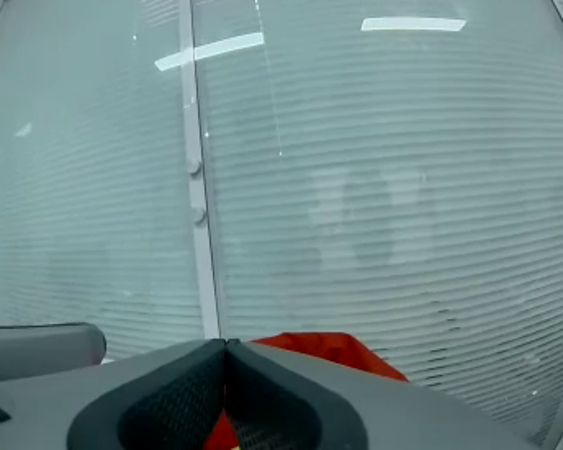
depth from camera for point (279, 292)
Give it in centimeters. 45.5 centimeters
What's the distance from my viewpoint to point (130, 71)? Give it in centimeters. 44.8 centimeters
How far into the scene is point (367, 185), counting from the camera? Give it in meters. 0.436 meters
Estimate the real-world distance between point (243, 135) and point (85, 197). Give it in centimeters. 40.7 centimeters
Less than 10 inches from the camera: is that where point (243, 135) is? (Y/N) N
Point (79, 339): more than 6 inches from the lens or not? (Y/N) N
